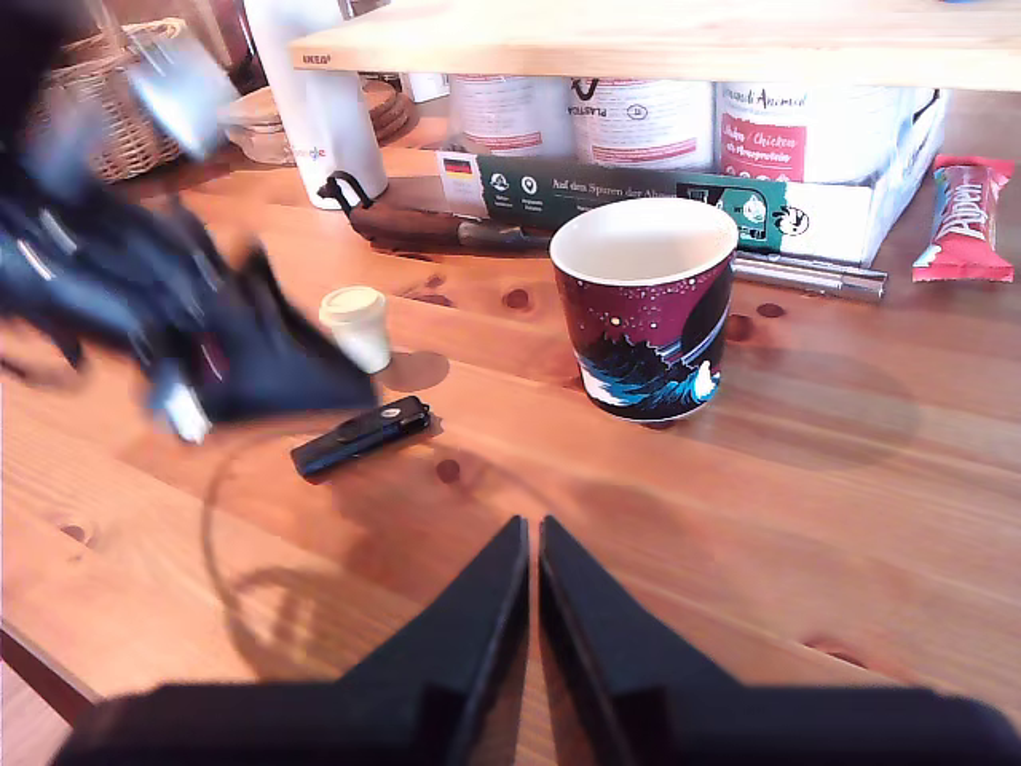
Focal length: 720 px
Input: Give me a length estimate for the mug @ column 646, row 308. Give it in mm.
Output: Around 110 mm.
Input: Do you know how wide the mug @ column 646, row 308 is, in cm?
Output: Around 7.5 cm.
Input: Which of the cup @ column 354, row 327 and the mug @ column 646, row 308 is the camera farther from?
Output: The cup.
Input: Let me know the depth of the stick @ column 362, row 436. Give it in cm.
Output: Around 36.4 cm.
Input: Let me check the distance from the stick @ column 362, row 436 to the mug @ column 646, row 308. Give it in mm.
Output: Around 155 mm.
